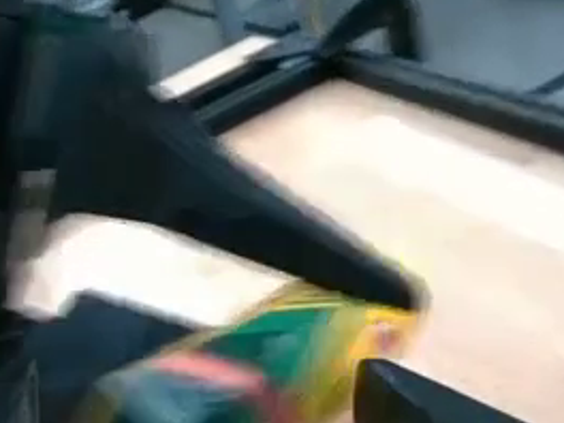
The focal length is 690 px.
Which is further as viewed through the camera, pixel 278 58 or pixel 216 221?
pixel 278 58

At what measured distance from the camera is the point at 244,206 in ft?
0.421

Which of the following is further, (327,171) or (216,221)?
(327,171)

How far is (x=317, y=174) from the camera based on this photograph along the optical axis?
1.594ft

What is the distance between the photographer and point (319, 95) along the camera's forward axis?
23.42 inches

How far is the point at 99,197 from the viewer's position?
11.9 centimetres

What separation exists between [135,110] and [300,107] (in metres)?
0.469

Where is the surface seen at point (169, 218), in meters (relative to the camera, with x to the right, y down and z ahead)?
(-0.021, 0.001, 0.125)

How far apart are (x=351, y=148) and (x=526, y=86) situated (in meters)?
2.002

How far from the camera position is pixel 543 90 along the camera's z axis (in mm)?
2304

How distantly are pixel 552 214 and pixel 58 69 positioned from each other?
326 mm

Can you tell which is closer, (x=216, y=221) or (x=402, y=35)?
(x=216, y=221)

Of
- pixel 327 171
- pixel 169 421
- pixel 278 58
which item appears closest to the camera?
pixel 169 421

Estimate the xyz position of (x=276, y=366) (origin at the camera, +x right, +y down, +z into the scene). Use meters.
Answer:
(-0.001, 0.027, 0.120)

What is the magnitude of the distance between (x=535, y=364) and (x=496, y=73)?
2.306 m

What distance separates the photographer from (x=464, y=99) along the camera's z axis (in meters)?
0.493

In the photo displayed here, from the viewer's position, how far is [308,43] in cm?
61.9

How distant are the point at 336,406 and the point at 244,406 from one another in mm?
25

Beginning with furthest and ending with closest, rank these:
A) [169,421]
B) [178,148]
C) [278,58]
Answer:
[278,58]
[178,148]
[169,421]

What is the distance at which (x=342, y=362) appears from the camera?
13.1cm

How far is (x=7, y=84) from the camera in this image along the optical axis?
11.6 centimetres

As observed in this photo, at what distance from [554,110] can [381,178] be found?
101 mm

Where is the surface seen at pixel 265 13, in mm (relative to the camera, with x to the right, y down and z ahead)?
(-91, -894, 3279)
